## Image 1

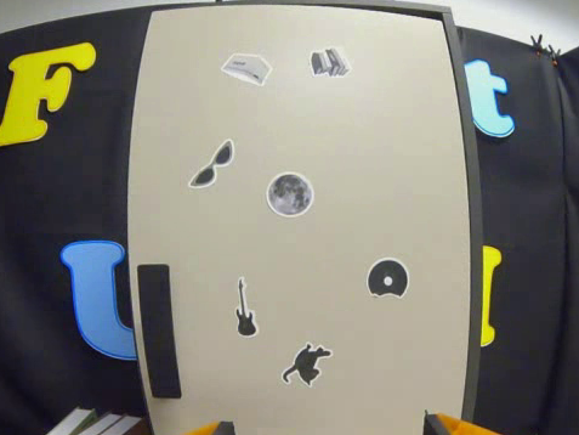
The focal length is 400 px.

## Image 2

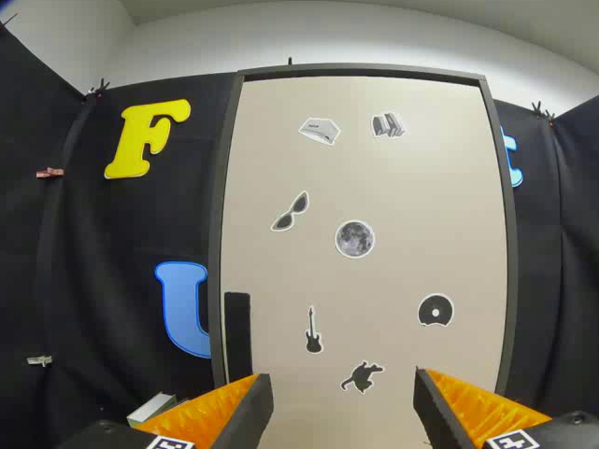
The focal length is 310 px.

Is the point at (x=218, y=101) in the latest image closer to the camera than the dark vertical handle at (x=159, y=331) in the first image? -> no
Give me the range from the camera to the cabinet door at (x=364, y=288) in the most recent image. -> 28.1 centimetres
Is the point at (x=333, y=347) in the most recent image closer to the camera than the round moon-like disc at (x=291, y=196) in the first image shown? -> yes
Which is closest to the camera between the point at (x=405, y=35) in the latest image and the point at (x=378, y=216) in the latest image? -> the point at (x=378, y=216) in the latest image
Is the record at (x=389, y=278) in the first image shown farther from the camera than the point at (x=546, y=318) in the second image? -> no
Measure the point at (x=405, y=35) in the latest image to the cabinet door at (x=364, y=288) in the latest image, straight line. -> 138.8 centimetres
